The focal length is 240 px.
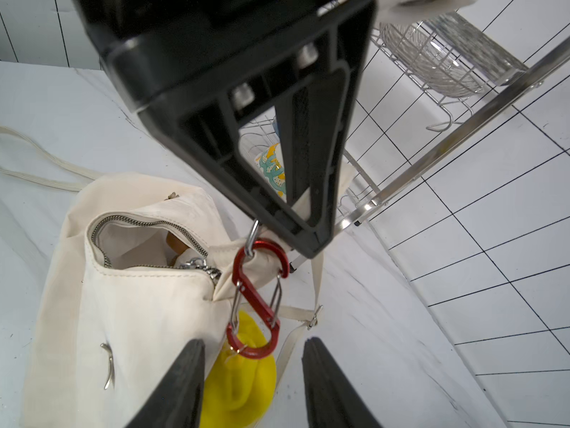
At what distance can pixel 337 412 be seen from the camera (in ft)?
0.219

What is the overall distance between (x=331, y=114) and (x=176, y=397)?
9.2 cm

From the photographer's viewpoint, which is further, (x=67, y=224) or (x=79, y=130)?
(x=79, y=130)

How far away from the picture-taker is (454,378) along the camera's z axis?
1.552ft

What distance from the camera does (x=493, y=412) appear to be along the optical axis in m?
0.478

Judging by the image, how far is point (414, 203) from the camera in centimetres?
55.2

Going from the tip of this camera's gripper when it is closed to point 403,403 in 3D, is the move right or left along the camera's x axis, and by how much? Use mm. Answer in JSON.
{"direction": "right", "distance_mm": 190}

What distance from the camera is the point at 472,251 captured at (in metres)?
0.499

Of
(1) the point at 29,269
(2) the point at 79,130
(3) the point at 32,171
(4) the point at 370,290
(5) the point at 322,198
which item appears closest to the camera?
(5) the point at 322,198

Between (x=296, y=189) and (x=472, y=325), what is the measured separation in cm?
58.0

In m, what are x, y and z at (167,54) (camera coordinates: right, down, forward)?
(-0.026, -0.032, 0.049)

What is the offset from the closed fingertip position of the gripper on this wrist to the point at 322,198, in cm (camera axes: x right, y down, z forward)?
(2.7, -5.7, 0.8)

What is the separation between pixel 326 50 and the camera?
0.217 ft

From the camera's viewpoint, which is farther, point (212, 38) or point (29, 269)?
point (29, 269)

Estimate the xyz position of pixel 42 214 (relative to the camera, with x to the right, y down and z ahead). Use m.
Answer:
(-0.320, 0.001, 0.276)

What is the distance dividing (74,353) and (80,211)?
0.143 m

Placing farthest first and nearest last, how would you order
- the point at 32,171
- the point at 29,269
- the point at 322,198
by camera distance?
1. the point at 32,171
2. the point at 29,269
3. the point at 322,198

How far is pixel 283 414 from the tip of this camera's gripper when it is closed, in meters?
0.278

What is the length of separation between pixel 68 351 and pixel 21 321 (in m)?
0.058

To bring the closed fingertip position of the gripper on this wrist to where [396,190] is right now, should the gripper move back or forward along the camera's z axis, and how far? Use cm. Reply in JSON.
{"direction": "forward", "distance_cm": 23.2}

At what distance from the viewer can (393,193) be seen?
330 mm

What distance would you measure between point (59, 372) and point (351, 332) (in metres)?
0.394

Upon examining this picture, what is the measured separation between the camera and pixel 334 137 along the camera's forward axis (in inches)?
3.38

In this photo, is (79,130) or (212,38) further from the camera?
(79,130)

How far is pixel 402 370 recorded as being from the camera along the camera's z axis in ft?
1.398

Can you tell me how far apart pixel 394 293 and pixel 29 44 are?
847mm

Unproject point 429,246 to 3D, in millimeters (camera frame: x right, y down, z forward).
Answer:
(299, 65, 549)
